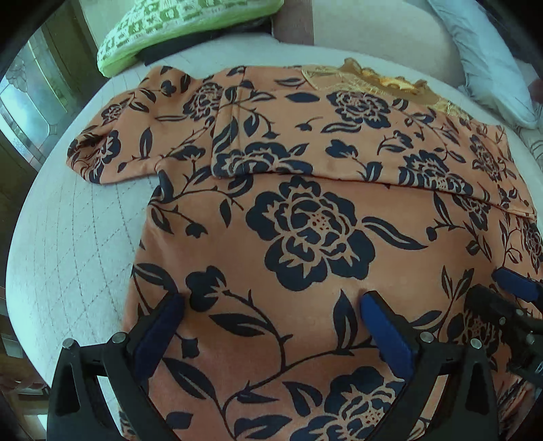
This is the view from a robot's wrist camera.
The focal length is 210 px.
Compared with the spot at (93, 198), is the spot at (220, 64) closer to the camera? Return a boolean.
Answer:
false
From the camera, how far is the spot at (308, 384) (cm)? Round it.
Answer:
10 cm
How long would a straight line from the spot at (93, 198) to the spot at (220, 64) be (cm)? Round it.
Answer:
39 cm
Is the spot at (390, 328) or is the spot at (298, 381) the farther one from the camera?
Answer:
the spot at (298, 381)
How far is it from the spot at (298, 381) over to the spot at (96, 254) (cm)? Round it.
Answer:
21 cm
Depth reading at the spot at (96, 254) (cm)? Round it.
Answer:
16 cm
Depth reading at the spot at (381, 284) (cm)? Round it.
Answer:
12 cm
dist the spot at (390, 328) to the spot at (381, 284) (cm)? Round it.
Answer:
5 cm
